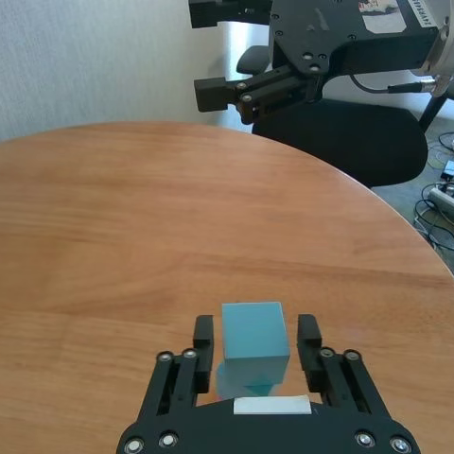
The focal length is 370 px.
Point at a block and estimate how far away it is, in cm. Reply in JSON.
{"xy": [254, 336], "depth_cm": 16.7}
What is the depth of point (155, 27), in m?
0.783
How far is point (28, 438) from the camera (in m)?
0.221
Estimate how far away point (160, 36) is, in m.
0.807
